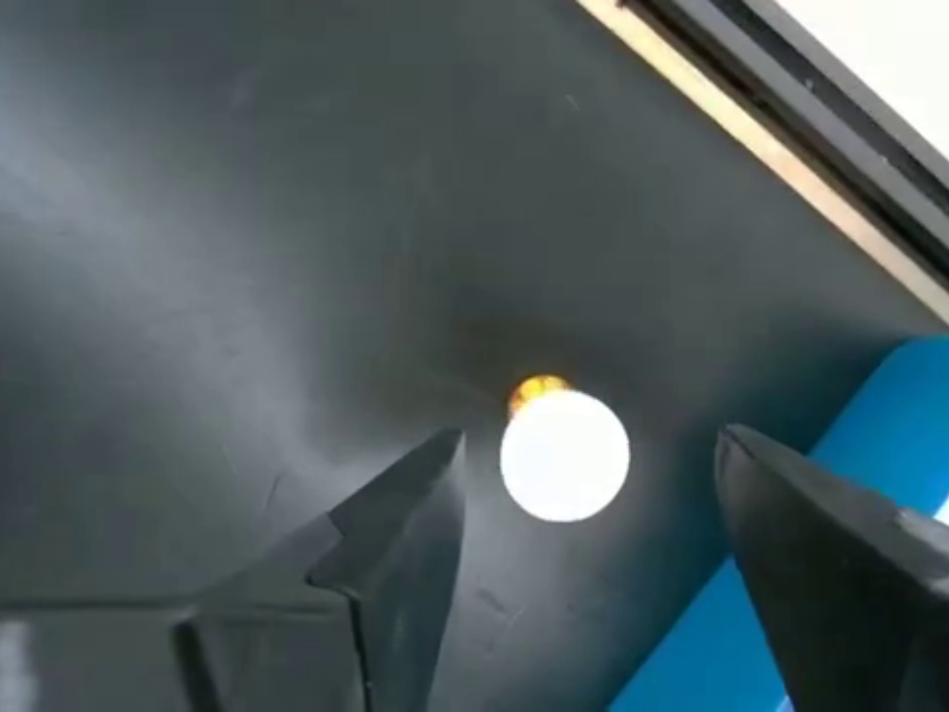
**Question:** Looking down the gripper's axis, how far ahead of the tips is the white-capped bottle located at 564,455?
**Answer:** 2.4 cm.

